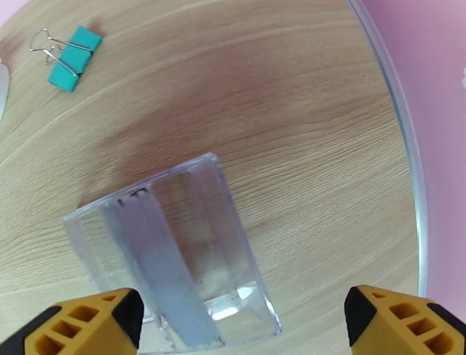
[request] To slide the credit cards at 155,257 toward the teal binder clip at 70,55, which way do I push it, right or left, from the camera's view?
[reply] Left.
[request] After an up-down flip of the picture, where would the teal binder clip at 70,55 sit relative to the credit cards at 155,257: right or left?
[reply] Left.
[request] Does a band rising from the image's bottom edge touch the credit cards at 155,257 before it touches the teal binder clip at 70,55?
[reply] Yes.
